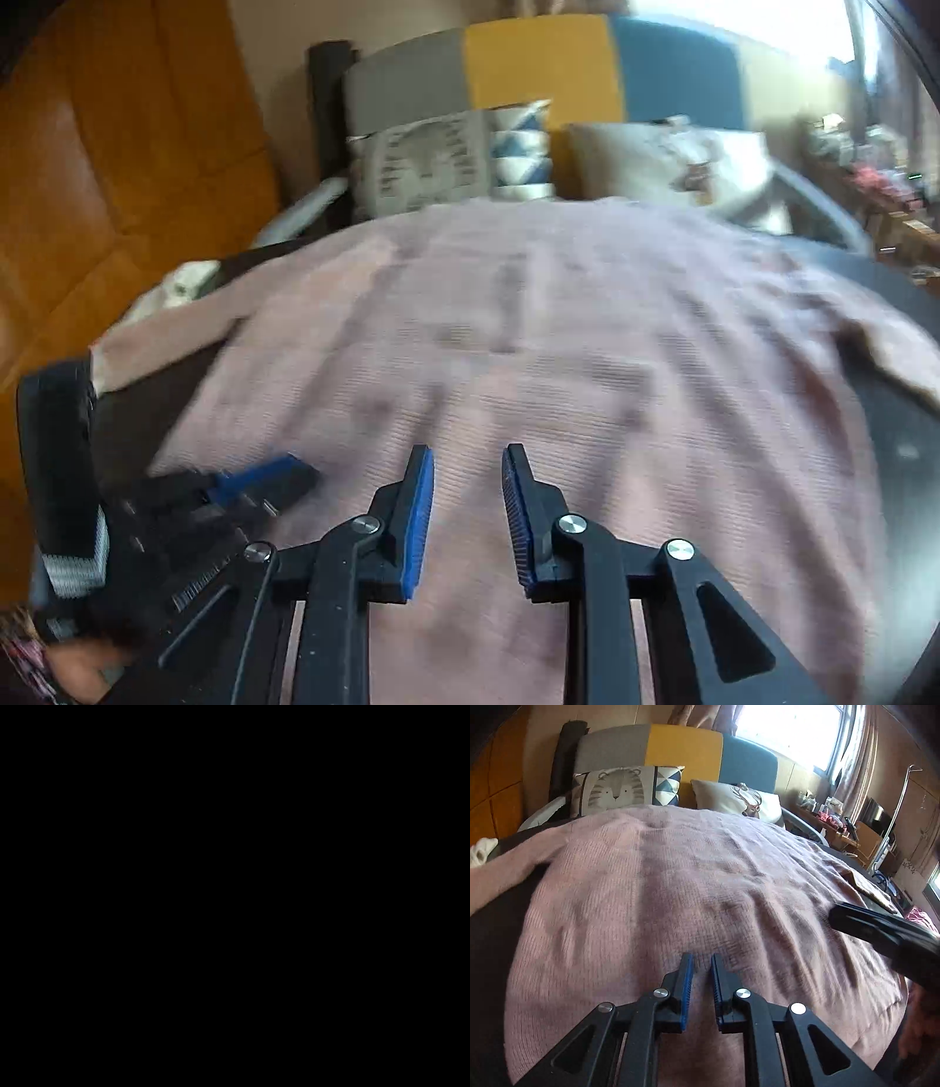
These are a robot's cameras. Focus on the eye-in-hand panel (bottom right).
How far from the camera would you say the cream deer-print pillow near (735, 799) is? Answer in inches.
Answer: 27.6 inches
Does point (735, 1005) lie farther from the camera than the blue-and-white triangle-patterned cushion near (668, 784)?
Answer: no
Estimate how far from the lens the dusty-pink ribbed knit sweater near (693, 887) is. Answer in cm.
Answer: 17.5 centimetres
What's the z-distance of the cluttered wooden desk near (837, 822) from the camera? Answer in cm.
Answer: 90.1 centimetres
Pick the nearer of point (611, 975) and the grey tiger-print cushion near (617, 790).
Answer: point (611, 975)
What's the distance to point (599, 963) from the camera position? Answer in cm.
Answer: 11.0 centimetres
